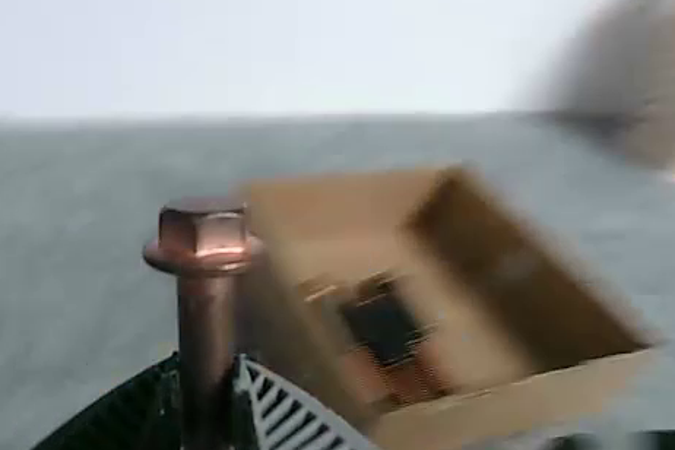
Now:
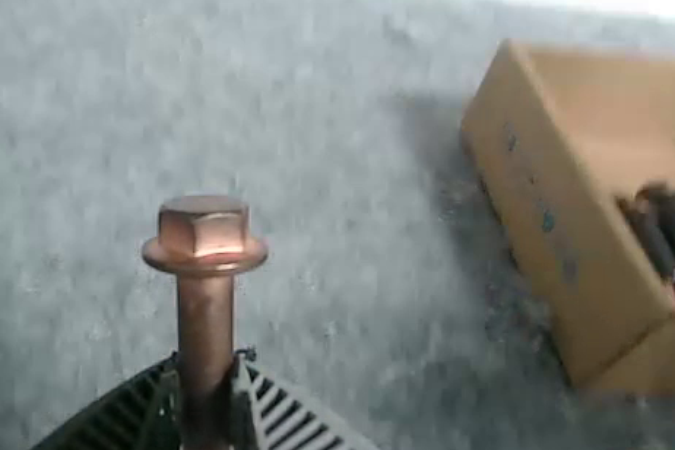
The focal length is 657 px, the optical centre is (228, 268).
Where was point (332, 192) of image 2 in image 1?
[109, 335]
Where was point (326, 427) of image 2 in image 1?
on the gripper
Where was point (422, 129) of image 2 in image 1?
hidden
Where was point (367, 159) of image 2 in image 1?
[140, 297]
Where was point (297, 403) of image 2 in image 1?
on the gripper
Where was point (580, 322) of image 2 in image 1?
hidden
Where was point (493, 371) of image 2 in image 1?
out of view
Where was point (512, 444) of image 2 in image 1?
out of view
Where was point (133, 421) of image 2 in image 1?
on the gripper
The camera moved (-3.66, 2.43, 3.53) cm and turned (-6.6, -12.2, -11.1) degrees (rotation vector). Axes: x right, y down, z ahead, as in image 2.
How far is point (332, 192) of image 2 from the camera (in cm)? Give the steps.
In image 1: (109, 335)
Lens distortion: small
With the camera's turn undone = (109, 335) rotated by (6.6, 12.2, 11.1) degrees = (246, 249)
Shift in x = 246 - 332 = -86 px
Pixels from centre = 246 - 228 = 18 px
Depth = (focal length * move right - pixels from centre * move ahead) / shift = (657 * (-3.66) - 18 * 3.53) / (-86) = (-2404.62 - 63.54) / (-86) = -2468.16 / (-86) = 28.7 cm
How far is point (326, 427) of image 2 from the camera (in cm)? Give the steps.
In image 1: it moves with the camera, so can't triangulate
Estimated depth ≈ 10.5 cm
